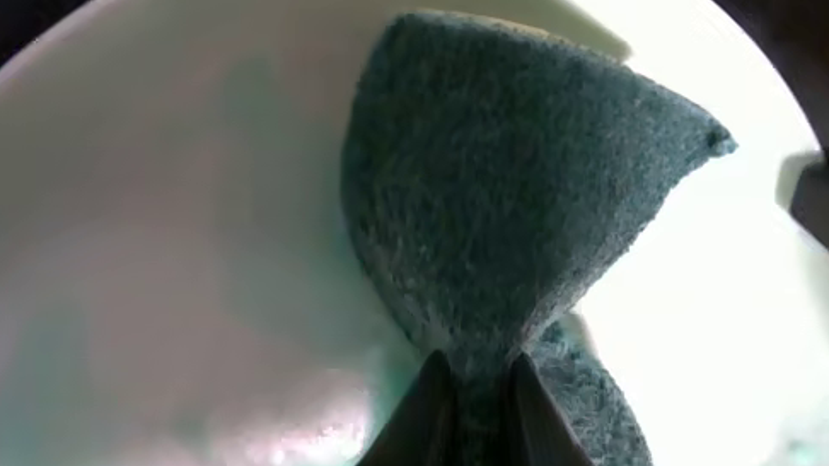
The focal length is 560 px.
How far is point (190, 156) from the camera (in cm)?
9.8
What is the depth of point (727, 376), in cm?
13.5
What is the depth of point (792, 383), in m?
0.138
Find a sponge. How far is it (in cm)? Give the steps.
Location: (524, 149)
Endpoints: (347, 133), (578, 296)
Size in the image = sqrt((578 - 347)**2 + (296 - 133)**2) = 283 px
Physical size ~ 4.9 cm
Distance = focal length * physical size / size in the image = 560 * 4.9 / 283 = 9.7 cm
